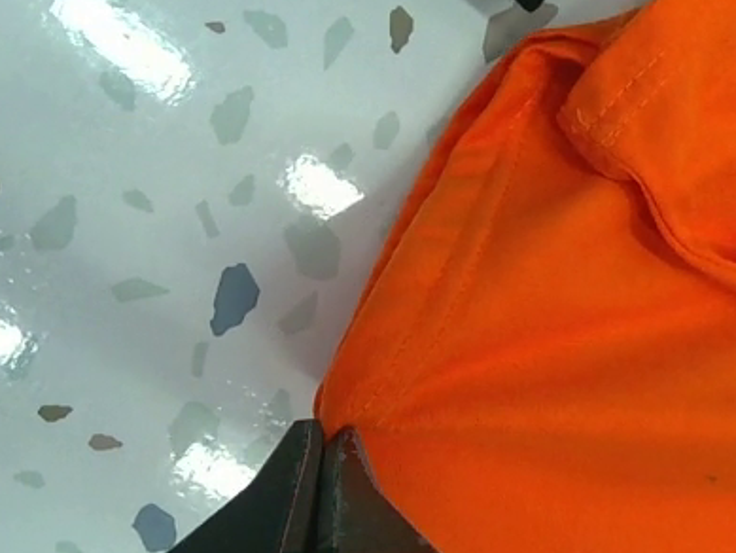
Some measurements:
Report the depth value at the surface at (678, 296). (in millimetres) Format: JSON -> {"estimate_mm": 233}
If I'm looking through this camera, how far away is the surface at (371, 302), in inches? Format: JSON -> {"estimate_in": 8.0}
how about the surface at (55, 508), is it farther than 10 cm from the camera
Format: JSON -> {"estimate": true}
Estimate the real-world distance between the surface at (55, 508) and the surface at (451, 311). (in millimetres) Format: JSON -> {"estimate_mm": 128}
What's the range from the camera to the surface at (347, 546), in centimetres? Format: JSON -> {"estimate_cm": 8.3}
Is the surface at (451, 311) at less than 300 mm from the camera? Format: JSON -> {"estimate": true}
